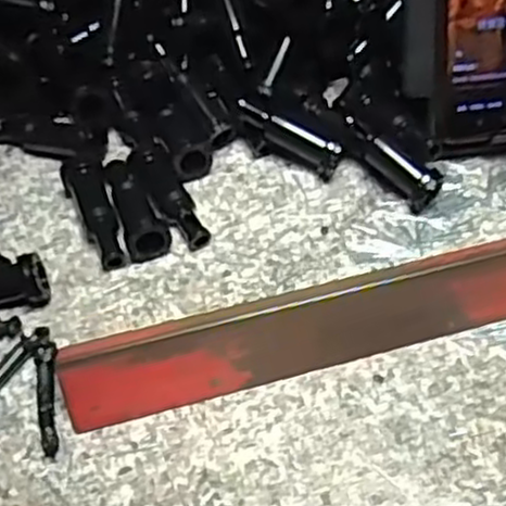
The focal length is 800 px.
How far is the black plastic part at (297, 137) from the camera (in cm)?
45.5
